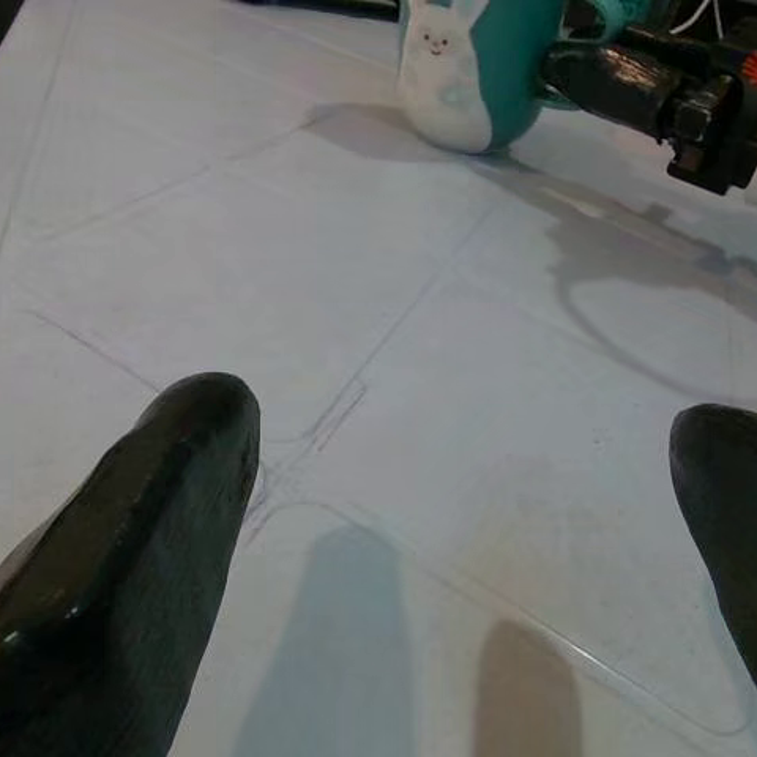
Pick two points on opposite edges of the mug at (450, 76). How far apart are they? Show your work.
Real size ≈ 6.4 cm
Opposite edges: (398, 76), (536, 76)
Apparent size = 536 − 398 = 138 px
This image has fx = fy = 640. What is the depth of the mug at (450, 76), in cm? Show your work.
Depth = focal length × real size / apparent size = 640 × 6.4 / 138 = 29.7 cm
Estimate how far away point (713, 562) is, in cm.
8.9
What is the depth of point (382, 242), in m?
0.228
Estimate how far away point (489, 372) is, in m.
0.184
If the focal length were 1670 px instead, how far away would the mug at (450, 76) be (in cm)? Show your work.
Depth = focal length × real size / apparent size = 1670 × 6.4 / 138 = 77.4 cm
